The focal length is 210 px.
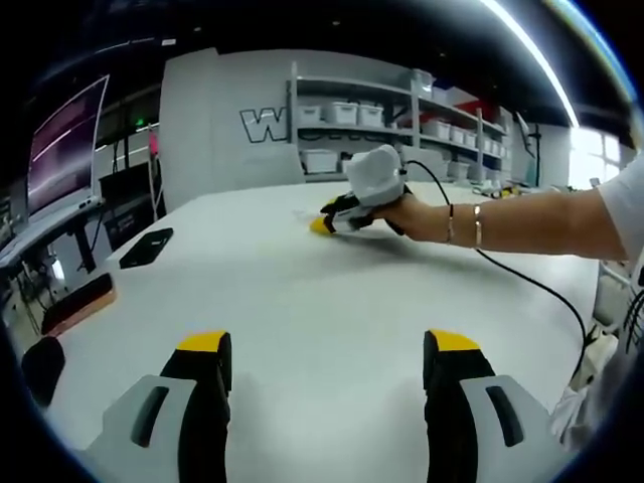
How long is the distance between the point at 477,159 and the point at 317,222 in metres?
3.725

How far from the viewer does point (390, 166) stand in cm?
25.4

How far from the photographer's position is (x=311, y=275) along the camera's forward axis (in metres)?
0.246

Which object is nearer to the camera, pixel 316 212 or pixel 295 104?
pixel 316 212

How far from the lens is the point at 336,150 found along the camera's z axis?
2.661m

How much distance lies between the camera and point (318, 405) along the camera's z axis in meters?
0.100

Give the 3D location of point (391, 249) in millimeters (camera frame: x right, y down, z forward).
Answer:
(100, 11, 310)

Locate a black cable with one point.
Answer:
[536,283]

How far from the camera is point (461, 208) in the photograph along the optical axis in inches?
9.47

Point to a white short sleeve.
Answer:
(629, 206)

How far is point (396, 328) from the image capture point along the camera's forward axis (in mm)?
160

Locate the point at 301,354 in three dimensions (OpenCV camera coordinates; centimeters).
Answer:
(-1.7, 8.2, 13.9)

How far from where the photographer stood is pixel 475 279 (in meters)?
0.215

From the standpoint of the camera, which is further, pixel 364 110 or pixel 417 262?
pixel 364 110

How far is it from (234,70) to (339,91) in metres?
1.389

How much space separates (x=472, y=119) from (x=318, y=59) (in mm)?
2533

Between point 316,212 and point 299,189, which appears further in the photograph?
point 299,189

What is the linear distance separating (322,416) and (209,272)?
22.6 cm

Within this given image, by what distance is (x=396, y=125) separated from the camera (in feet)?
8.926
